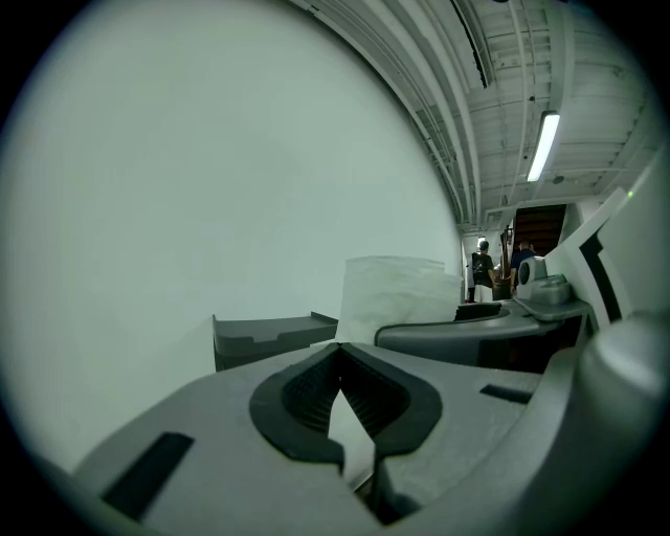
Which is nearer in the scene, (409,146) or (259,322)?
(259,322)

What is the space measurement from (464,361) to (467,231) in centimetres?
531.4

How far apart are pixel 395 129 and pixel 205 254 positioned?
119.5cm

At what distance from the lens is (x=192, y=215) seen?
17.2 cm

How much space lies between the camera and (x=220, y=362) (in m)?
0.18

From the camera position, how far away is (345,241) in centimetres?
39.2

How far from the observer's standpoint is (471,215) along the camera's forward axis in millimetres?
2484

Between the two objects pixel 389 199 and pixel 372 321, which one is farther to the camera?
pixel 389 199

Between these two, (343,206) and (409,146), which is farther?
(409,146)

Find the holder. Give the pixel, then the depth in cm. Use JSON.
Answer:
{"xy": [274, 338], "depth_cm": 15.6}

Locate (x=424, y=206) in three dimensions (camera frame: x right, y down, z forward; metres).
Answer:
(0.620, -0.425, 0.986)

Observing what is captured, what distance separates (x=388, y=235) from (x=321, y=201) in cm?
31.5

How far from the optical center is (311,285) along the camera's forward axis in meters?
0.31

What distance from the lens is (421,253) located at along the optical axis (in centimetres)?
84.1

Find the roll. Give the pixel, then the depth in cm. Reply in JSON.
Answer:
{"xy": [398, 298], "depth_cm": 9.5}

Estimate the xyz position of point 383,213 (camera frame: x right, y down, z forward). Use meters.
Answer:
(0.173, -0.197, 0.545)

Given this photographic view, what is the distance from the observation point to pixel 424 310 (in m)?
0.09

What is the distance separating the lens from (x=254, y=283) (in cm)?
23.6

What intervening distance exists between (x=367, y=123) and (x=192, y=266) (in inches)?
31.70
